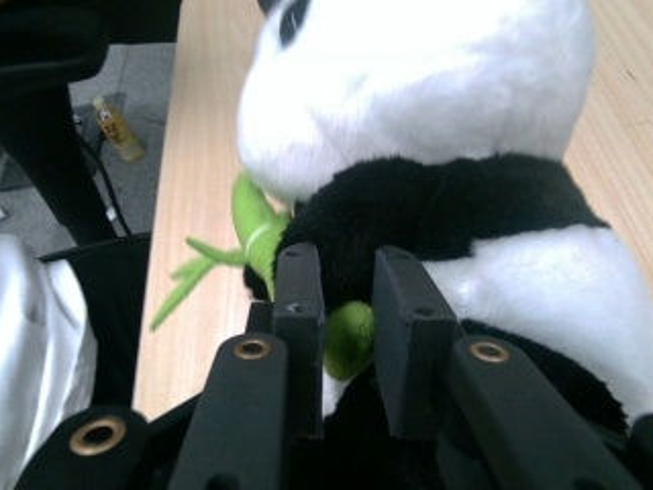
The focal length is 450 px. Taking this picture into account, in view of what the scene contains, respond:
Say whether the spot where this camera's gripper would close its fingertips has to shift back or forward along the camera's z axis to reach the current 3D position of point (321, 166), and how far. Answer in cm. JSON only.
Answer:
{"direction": "forward", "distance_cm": 3.1}

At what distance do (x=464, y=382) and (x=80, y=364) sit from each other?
337 mm

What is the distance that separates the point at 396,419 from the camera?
81 mm

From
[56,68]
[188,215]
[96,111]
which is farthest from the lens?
[96,111]

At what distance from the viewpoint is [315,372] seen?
7.7cm

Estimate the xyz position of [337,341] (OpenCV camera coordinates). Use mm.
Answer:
(2, 23, 105)

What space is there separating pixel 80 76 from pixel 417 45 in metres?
0.341

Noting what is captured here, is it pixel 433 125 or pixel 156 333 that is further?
pixel 156 333

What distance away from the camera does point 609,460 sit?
0.051 meters

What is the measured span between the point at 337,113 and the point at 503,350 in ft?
0.292

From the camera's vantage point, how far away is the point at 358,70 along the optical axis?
13.3 cm

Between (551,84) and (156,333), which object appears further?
(156,333)

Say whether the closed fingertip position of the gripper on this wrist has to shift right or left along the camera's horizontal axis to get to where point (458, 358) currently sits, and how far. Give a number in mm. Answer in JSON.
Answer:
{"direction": "right", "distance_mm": 19}

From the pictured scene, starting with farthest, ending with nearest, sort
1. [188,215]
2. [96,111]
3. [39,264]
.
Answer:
[96,111] → [39,264] → [188,215]

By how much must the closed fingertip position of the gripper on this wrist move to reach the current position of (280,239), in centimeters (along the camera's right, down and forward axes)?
(-1.6, -0.8, 2.6)

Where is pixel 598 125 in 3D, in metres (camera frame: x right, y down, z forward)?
(0.180, -0.079, 0.304)

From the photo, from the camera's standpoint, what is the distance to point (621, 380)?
0.327 feet

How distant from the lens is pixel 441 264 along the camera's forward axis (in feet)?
0.430

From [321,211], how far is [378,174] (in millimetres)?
21

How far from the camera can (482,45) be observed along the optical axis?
0.125 metres

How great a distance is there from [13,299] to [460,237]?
33.3cm

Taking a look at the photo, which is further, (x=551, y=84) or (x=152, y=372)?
(x=152, y=372)

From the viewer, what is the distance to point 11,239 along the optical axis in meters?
0.369

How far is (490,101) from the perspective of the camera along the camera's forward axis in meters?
0.129

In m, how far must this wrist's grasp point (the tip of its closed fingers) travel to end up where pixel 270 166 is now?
0.053

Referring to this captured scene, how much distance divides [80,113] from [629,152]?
148.5 cm

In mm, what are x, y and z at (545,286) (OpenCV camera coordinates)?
(59, 11, 123)
